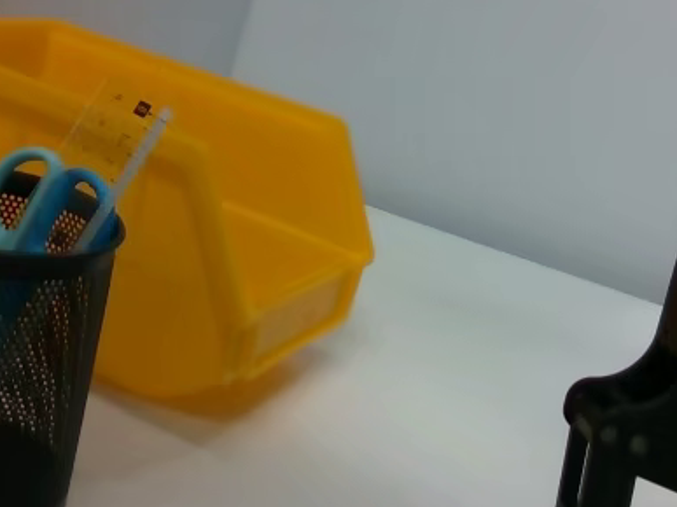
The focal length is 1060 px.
How far away from the viewer does the scissors at pixel (34, 200) sit?
347 millimetres.
Distance of the spot at pixel (418, 126) from camera < 490 millimetres?
No.
depth from camera for the spot at pixel (310, 212)
536 millimetres.
From the camera, how far is the spot at pixel (530, 166)?
859 millimetres.
I'd like the distance from the camera to the spot at pixel (317, 37).
885 millimetres.
distance from camera to the spot at pixel (357, 478)?
447 millimetres.
how far away is the scissors at pixel (34, 200) from the spot at pixel (357, 478)
185 millimetres.
